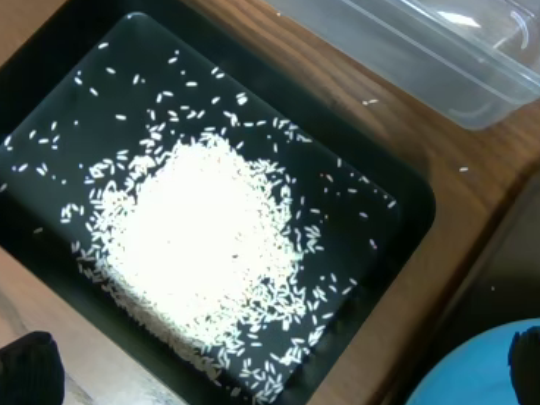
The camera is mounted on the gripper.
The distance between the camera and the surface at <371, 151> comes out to 31.3 cm.
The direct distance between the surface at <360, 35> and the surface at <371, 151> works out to 7.8 cm.
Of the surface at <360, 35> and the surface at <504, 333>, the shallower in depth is the surface at <504, 333>.
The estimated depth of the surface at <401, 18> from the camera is 26.9 cm.
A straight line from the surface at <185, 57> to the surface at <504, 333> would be 27.2 cm long.
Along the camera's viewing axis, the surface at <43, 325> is 30.9 cm out.
